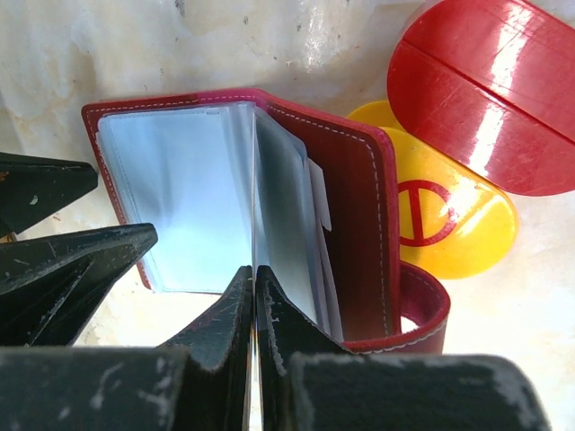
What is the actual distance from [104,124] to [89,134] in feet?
0.061

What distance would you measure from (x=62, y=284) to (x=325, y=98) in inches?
4.57

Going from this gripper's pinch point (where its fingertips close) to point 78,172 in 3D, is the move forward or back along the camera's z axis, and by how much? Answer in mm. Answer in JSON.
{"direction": "forward", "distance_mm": 27}

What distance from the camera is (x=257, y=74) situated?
14.5 centimetres

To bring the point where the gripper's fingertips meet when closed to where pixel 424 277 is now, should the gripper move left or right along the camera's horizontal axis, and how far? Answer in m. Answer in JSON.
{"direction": "right", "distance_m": 0.053}

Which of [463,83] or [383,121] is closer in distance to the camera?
[463,83]

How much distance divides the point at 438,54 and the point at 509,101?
22 millimetres

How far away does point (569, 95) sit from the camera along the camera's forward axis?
97 millimetres

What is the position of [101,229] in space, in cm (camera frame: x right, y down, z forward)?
(-7.2, 0.5, 14.5)

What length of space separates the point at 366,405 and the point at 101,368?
22 mm

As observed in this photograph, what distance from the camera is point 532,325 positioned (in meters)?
0.169

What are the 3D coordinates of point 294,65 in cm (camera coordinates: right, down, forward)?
(0.2, -5.4, 14.0)

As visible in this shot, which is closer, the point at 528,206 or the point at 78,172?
the point at 528,206

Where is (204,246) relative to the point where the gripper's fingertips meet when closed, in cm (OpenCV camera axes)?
(-2.8, -0.7, 3.6)

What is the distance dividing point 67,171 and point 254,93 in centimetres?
9.5

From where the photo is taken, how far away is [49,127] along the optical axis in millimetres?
183

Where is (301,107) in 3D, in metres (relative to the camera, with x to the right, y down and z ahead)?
(0.004, -0.036, 0.132)

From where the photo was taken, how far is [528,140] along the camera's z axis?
4.08 inches

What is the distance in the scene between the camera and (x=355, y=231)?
0.119 meters

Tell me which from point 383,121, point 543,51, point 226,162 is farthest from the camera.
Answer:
point 226,162

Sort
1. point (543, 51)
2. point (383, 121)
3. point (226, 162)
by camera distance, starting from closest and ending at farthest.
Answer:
point (543, 51), point (383, 121), point (226, 162)

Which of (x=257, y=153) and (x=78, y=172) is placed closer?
(x=257, y=153)

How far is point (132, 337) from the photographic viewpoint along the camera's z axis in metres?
0.256

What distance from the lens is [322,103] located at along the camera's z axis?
0.144 m

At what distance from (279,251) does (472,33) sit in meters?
0.092

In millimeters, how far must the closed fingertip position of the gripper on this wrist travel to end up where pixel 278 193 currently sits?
32

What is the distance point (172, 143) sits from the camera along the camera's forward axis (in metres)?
0.160
